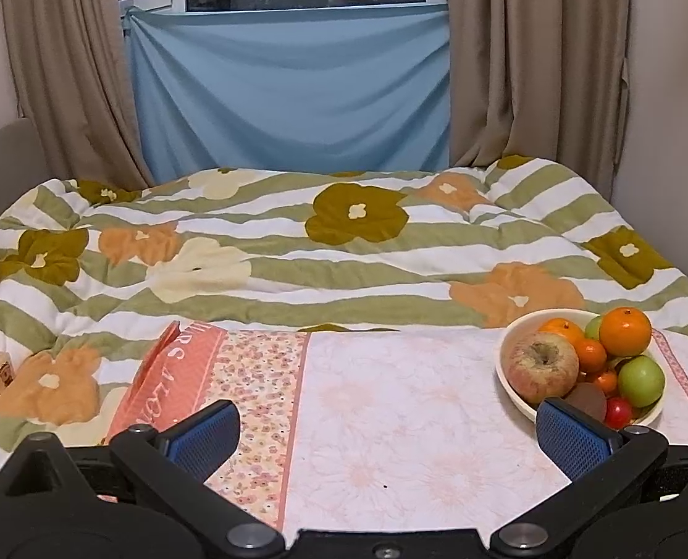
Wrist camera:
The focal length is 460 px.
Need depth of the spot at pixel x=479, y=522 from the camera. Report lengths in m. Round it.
approximately 0.34 metres

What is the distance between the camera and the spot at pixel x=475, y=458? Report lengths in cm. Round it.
approximately 40 centimetres

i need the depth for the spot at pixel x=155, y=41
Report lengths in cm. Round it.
approximately 141 centimetres

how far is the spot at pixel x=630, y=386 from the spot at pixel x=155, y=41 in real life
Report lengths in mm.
approximately 1718 millimetres

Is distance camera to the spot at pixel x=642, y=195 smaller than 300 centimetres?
yes

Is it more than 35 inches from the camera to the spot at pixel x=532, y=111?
yes

